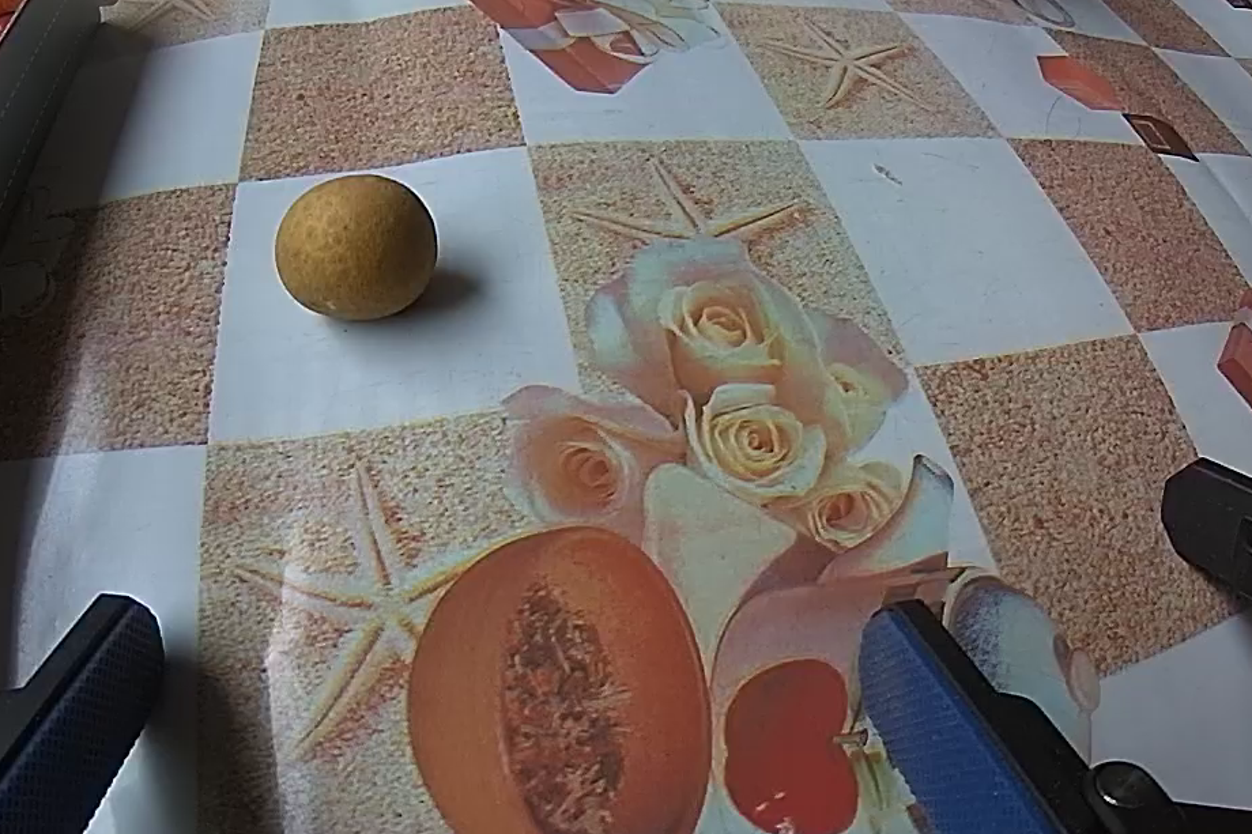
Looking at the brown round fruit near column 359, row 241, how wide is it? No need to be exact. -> Just about 3 cm.
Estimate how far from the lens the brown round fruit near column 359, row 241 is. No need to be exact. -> Its depth is about 13 cm.
